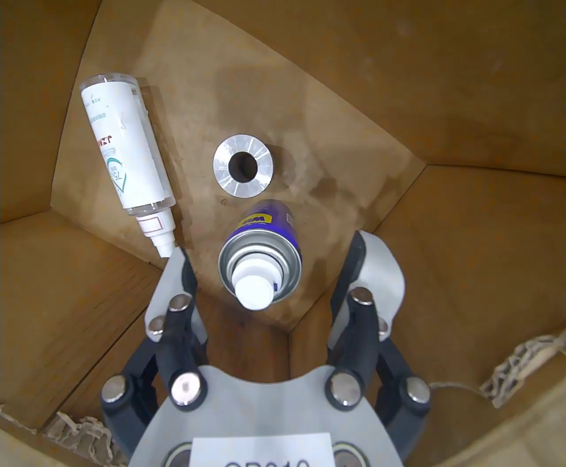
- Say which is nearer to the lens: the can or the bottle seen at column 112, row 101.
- the can
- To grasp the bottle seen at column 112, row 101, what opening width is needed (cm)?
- roughly 3.8 cm
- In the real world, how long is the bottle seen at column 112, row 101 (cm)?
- roughly 14.2 cm
